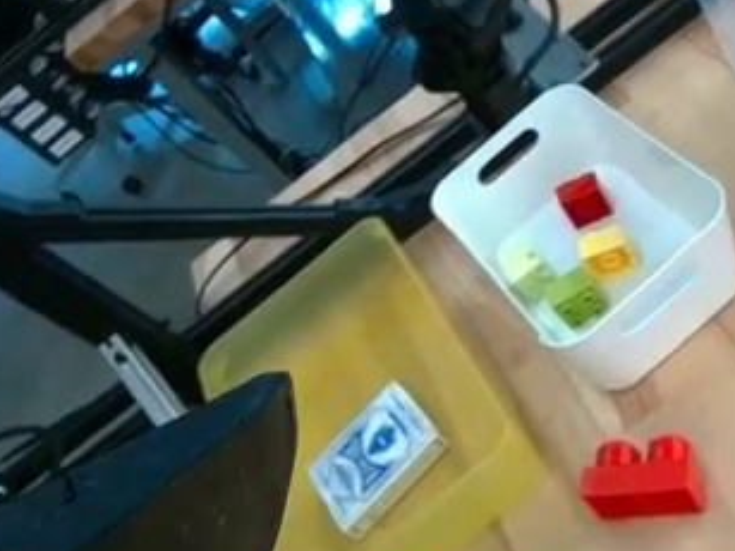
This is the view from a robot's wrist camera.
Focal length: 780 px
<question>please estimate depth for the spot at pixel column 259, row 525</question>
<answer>0.10 metres.</answer>
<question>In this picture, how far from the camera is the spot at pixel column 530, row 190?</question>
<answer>0.59 metres.</answer>
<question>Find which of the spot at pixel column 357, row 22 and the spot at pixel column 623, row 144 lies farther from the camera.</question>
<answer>The spot at pixel column 357, row 22.</answer>
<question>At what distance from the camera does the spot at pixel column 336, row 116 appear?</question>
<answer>2.43 metres.</answer>
